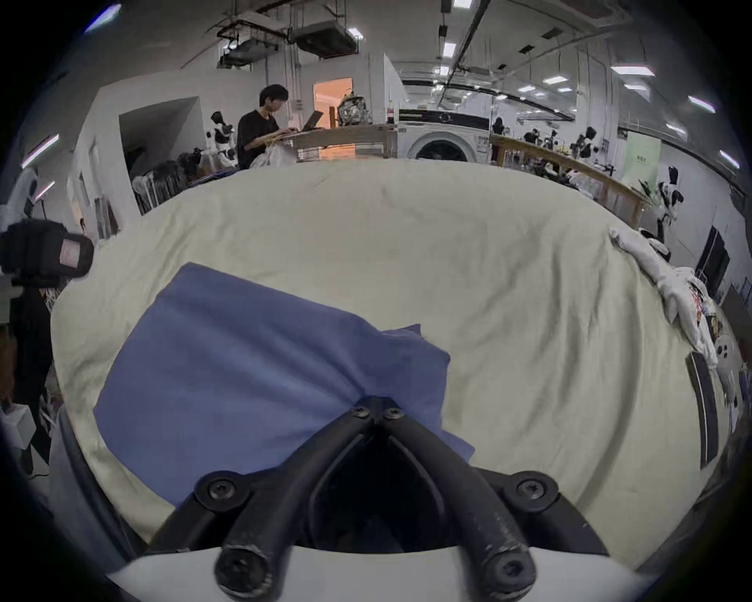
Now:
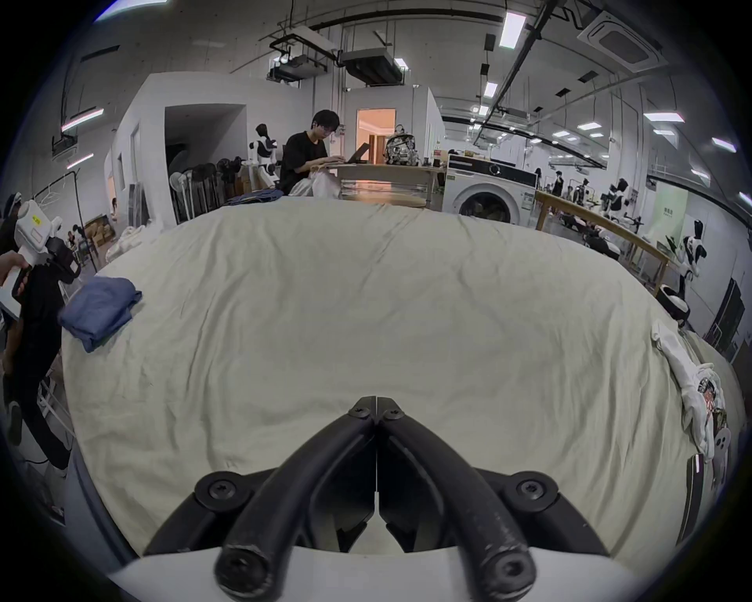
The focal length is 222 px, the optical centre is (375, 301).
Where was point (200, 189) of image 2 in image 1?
[164, 187]
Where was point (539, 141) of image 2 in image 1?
[505, 97]
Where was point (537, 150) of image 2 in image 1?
[504, 107]
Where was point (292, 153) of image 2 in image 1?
[246, 132]
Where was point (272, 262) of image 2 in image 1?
[219, 211]
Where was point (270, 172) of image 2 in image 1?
[231, 156]
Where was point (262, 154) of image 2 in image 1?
[220, 140]
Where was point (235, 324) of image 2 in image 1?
[183, 254]
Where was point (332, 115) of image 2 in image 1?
[279, 89]
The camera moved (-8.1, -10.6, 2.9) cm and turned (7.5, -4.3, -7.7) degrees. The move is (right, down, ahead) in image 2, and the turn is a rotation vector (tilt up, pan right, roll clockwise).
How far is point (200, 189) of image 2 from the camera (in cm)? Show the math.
In image 1: (164, 187)
Lens distortion: too large to triangulate
Estimated depth ≈ 317.4 cm
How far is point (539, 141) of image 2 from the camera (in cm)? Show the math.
In image 1: (505, 97)
Lens distortion: too large to triangulate
Estimated depth ≈ 470.8 cm
